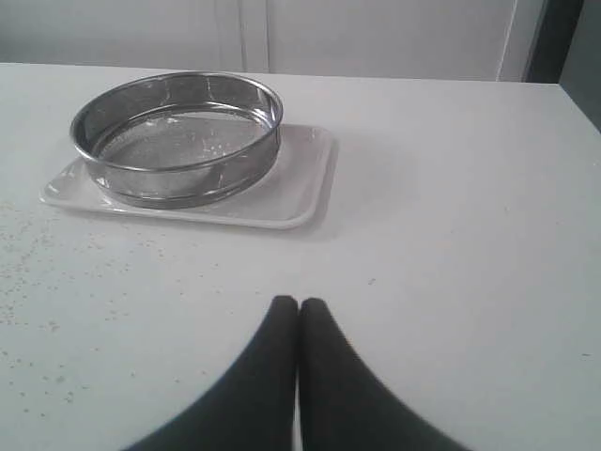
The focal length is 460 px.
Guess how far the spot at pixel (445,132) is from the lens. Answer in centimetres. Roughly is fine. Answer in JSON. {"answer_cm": 55}
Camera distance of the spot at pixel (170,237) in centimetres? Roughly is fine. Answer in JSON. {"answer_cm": 42}
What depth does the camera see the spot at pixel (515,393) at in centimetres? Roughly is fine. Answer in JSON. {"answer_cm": 29}
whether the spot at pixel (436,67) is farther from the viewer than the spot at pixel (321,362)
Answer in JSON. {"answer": true}
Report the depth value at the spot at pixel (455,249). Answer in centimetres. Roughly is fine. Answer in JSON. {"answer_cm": 39}
